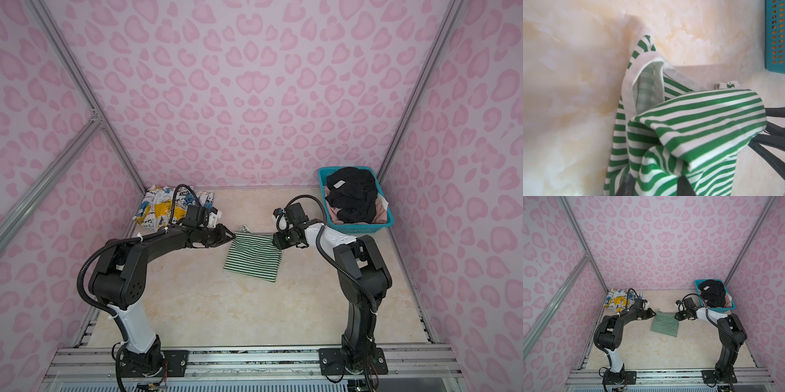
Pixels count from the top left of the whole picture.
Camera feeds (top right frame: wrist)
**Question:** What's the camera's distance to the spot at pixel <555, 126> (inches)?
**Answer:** about 4.5 in

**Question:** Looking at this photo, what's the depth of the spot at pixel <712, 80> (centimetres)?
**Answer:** about 23.8 cm

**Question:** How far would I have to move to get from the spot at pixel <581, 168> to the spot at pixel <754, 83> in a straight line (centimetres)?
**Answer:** about 35.6 cm

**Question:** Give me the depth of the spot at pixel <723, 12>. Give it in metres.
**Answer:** about 0.249 m

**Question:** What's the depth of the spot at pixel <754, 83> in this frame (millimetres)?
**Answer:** about 347 mm

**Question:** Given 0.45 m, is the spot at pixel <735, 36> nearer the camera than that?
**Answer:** yes

